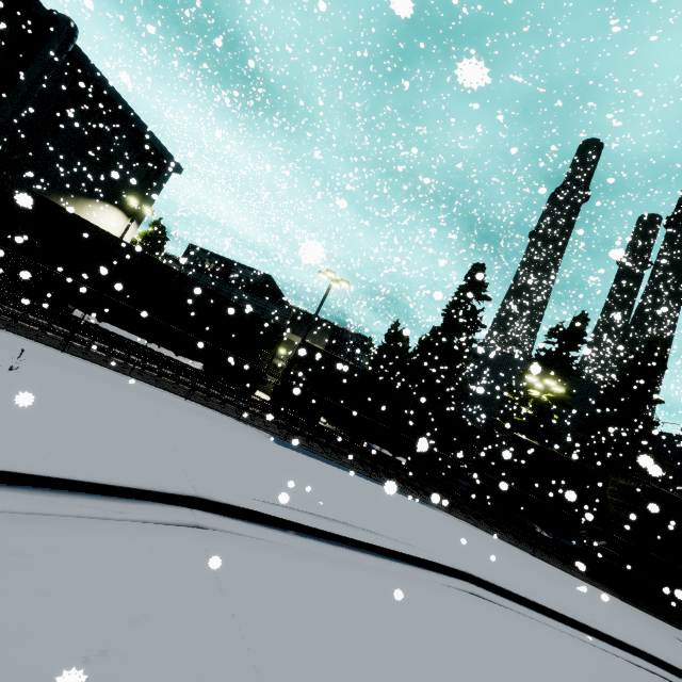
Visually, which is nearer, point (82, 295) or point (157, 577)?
point (157, 577)

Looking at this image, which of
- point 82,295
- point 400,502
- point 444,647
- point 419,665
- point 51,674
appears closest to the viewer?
point 51,674

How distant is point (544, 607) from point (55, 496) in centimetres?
1037

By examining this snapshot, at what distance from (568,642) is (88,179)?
1482 inches

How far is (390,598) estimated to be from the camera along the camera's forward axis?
18.3ft

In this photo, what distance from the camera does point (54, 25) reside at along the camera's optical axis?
21469 millimetres

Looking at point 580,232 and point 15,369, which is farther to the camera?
point 580,232

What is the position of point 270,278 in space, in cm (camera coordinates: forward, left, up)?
(3469, 721, 634)

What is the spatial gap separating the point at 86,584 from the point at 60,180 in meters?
32.7

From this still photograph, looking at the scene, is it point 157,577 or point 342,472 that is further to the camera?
point 342,472

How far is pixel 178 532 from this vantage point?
457cm

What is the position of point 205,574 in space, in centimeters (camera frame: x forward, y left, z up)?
(403, 160, -276)

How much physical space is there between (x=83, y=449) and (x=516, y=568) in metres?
11.9

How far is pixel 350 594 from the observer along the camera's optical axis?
5121 millimetres

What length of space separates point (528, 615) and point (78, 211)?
36.4 m

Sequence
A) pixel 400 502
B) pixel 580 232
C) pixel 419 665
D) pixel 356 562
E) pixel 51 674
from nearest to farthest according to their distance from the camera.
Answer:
1. pixel 51 674
2. pixel 419 665
3. pixel 356 562
4. pixel 580 232
5. pixel 400 502

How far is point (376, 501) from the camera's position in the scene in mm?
10328

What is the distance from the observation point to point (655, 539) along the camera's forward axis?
1502cm

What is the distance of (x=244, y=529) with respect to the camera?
5.34 meters

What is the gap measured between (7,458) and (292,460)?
7.14 meters

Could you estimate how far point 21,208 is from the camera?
13516 mm

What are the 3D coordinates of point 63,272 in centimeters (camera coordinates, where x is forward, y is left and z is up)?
(1427, 1161, 288)

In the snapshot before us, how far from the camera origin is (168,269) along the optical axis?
16062 millimetres
